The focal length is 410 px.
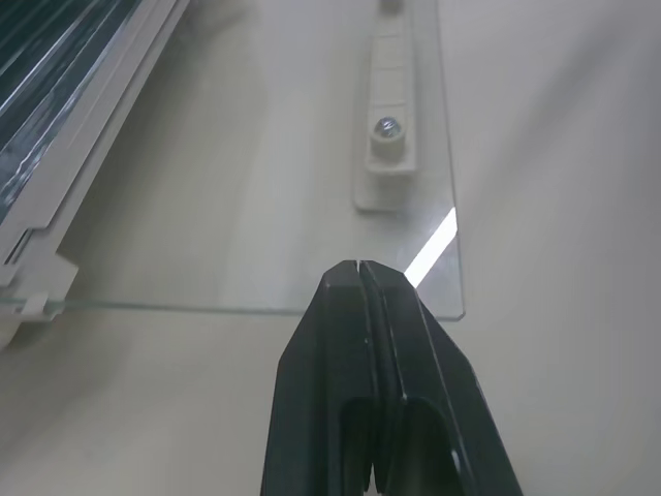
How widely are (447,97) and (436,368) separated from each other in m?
0.161

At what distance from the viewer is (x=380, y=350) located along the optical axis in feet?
0.211

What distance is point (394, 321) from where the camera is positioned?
6.8 cm

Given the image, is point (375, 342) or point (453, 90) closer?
point (375, 342)

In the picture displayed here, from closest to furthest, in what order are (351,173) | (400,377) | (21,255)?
(400,377) → (21,255) → (351,173)

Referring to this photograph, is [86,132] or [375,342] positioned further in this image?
[86,132]

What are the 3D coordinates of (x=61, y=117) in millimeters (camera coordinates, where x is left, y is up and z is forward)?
(109, 54, 163)

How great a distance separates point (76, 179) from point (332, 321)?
0.131m

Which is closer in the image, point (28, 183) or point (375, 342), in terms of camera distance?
point (375, 342)

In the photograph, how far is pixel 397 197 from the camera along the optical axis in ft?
0.545

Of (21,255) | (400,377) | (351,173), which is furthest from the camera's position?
(351,173)

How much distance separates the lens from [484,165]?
0.165 metres

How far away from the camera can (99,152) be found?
160 millimetres

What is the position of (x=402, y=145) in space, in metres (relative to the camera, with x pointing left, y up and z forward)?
(-0.029, 0.042, 0.165)

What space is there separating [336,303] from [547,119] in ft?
0.507

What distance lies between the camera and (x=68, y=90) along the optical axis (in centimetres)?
17.2

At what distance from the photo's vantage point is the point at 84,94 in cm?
16.4

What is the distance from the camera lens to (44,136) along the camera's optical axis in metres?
0.160

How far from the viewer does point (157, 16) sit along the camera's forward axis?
0.195 metres

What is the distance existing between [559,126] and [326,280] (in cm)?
14.7

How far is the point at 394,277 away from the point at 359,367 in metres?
0.024

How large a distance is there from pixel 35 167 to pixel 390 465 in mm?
157

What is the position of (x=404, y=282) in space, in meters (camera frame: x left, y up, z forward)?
(-0.014, -0.006, 0.078)
